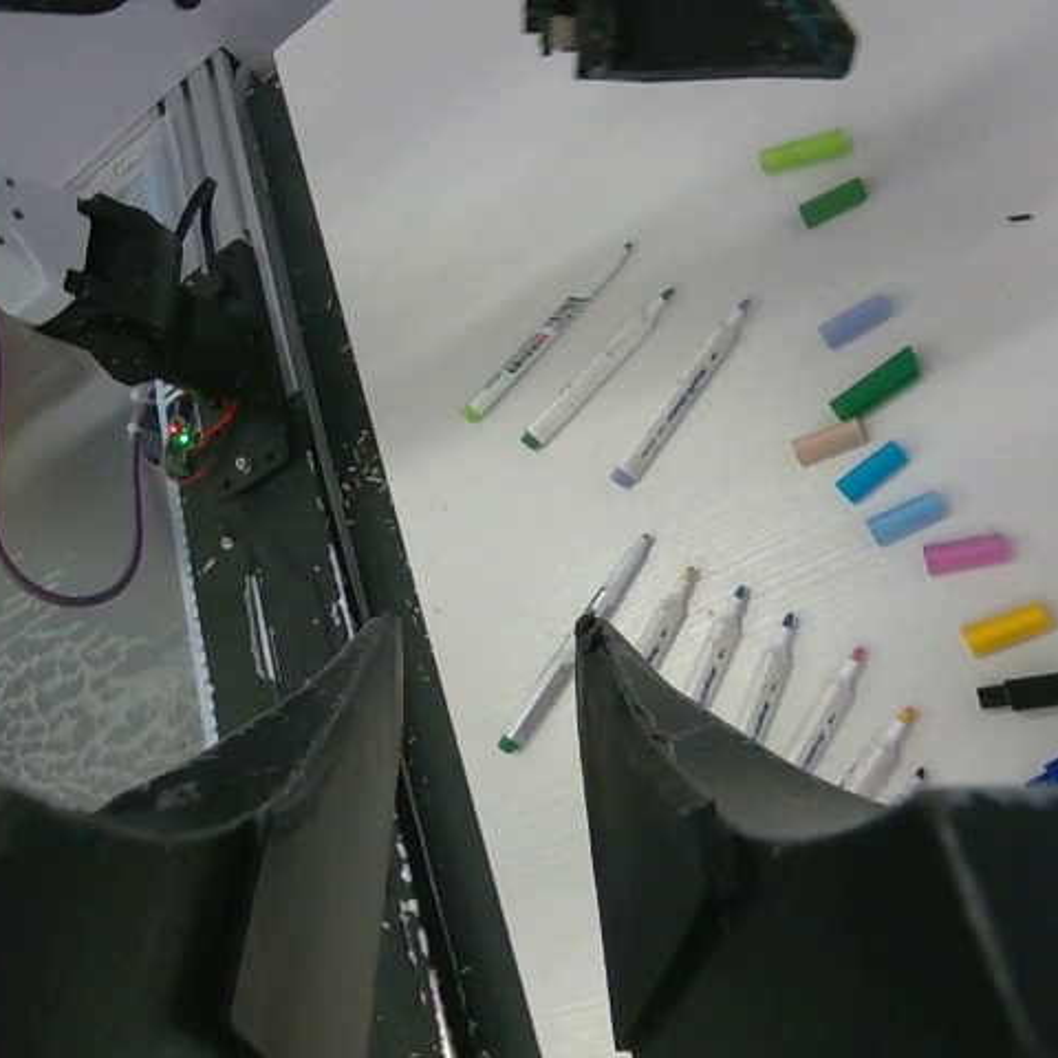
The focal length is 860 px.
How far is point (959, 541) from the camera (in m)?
0.356
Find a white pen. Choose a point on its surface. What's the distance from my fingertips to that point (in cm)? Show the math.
Where the fingertips would meet: pixel (489, 629), depth ≈ 14.9 cm
White pen: pixel (576, 303), depth ≈ 47.9 cm
Ahead = object depth - fingertip depth = 47.9 - 14.9 = 33.0 cm
Right of the fingertips ≈ 4.4 cm
Down from the fingertips ≈ -14.4 cm
Total distance = √(ahead² + right² + down²) = √(33.0² + 4.4² + (-14.4)²) = 36.3 cm
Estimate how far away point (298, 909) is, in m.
0.066
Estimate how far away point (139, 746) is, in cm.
56.7
